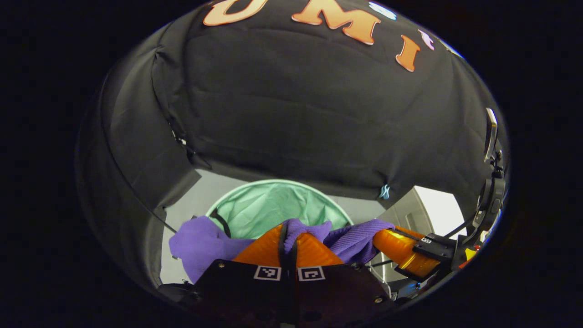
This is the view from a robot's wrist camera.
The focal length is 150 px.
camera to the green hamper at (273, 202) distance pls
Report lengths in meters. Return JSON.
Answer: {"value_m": 0.422}
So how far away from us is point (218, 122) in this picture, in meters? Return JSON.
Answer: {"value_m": 0.626}
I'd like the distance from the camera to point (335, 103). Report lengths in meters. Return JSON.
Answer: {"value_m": 0.568}
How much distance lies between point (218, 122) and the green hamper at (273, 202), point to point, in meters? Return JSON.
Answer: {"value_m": 0.516}
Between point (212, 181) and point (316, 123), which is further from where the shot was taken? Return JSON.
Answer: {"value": "point (212, 181)"}
